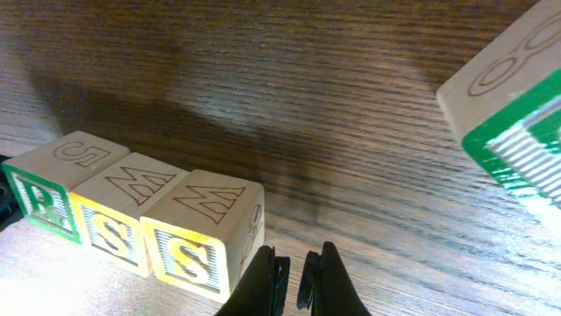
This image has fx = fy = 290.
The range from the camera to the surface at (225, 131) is 10.1 cm.
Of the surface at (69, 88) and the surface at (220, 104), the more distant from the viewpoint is the surface at (69, 88).
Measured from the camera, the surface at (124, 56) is 10.0 cm away.
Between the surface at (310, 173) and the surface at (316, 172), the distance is 0.2 cm.
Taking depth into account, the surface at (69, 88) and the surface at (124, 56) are 3.7 cm apart.
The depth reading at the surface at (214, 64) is 9.0 cm.
